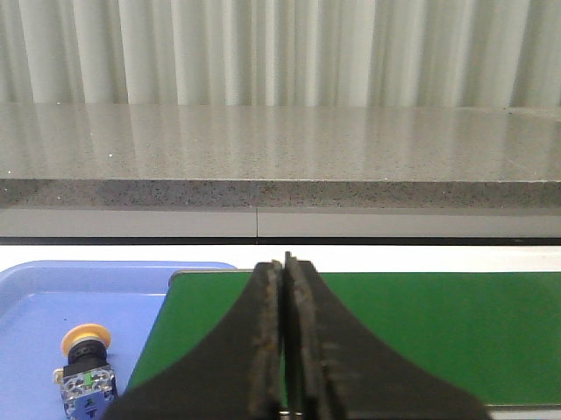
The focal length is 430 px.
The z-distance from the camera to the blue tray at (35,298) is 18.5in.
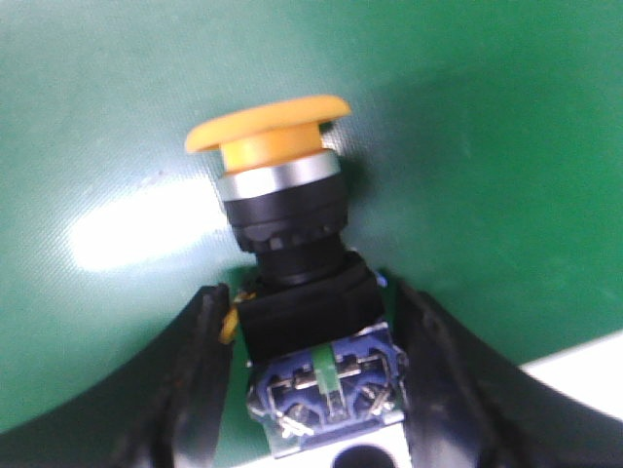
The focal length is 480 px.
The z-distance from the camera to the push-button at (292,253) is 4.3in.
